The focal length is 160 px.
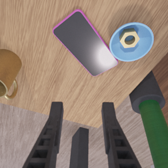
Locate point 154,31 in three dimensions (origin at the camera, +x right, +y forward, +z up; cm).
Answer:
(13.9, 31.1, 10.4)

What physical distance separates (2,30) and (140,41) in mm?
286

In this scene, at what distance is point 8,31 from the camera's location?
0.320 meters

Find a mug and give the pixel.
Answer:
(0, 70)

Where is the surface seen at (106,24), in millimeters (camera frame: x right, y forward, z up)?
(45, 304, 117)

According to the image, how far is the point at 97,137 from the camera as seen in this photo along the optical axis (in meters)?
2.274

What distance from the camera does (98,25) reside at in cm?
30.6

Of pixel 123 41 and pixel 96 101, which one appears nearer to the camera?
pixel 123 41

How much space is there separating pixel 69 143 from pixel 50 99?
2.187 m

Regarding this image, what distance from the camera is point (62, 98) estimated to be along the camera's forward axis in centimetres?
46.3

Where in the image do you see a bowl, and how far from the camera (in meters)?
(138, 48), 0.326 meters

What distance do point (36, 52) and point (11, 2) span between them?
0.108 m

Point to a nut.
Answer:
[131, 41]

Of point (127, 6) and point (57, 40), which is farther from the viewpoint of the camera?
point (57, 40)

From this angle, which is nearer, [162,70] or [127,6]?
[127,6]

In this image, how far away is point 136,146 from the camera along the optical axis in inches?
95.32

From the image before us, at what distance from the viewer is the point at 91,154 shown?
2.696 m

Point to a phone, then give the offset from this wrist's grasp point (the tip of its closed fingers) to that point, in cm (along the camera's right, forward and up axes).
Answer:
(84, 43), offset (0.3, 22.9, 9.9)

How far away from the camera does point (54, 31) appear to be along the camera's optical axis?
0.310 metres

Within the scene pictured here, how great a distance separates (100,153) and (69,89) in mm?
2524

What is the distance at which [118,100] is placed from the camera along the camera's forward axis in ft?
1.507
